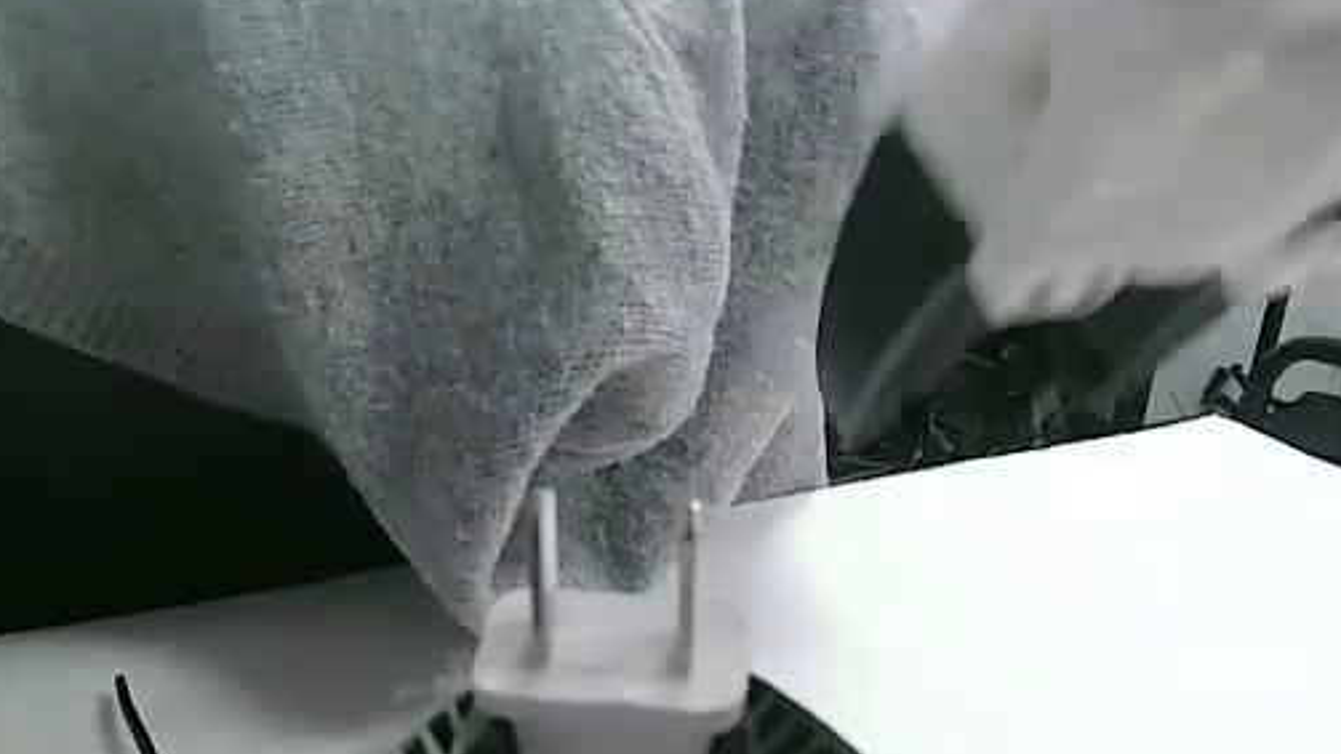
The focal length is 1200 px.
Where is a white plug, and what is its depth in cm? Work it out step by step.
Location: (619, 688)
Edges: (481, 650), (712, 739)
Span in pixels = sqrt((712 - 481)^2 + (739 - 650)^2) = 248 px
Physical span ≈ 2.5 cm
Distance = focal length * physical span / span in pixels = 1200 * 2.5 / 248 = 12.1 cm
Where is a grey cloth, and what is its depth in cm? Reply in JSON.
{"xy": [478, 209], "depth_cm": 35.6}
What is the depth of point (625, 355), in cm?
35.7
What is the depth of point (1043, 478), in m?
0.514
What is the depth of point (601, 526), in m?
0.438
